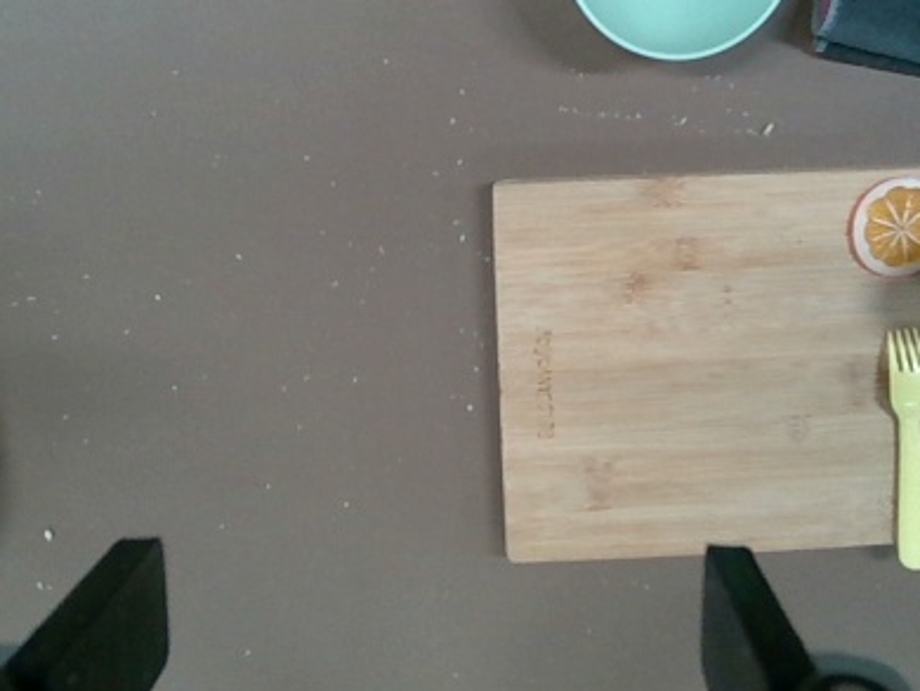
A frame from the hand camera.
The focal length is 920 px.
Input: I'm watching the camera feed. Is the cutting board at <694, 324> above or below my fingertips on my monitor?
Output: The cutting board at <694, 324> appears above the fingertips in the picture.
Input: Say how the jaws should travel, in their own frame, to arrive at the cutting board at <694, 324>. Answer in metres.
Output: The gripper should go 0.126 m to the right, 0.035 m down and 0.366 m forward.
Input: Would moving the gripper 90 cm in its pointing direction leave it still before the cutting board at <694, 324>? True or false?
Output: false
